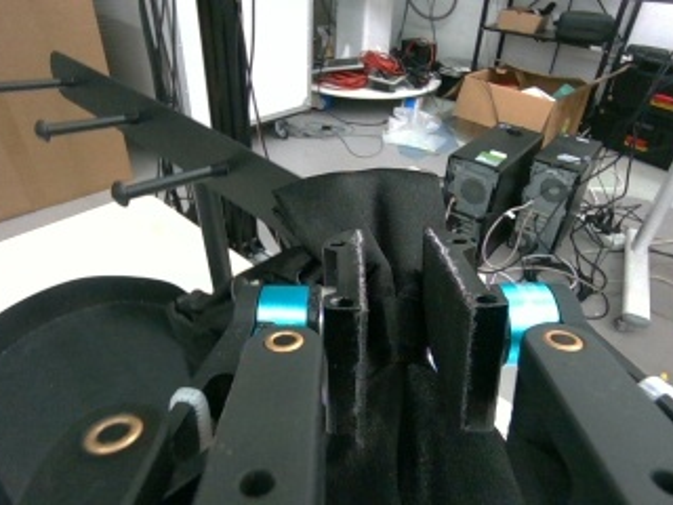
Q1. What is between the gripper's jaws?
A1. Black fabric

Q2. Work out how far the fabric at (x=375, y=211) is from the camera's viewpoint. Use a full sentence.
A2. The fabric at (x=375, y=211) is at a depth of 13.8 cm.

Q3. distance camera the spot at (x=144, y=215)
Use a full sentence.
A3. The camera sees the spot at (x=144, y=215) at a depth of 50.5 cm.

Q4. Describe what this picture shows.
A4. A black robot gripper is positioned around some dark fabric next to a rack with pegs, in a cluttered room with computers, cables and a cardboard box on the floor.

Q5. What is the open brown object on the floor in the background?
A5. A cardboard box

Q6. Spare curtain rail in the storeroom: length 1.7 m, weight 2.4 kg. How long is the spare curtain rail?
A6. The spare curtain rail is 1.7 m long.

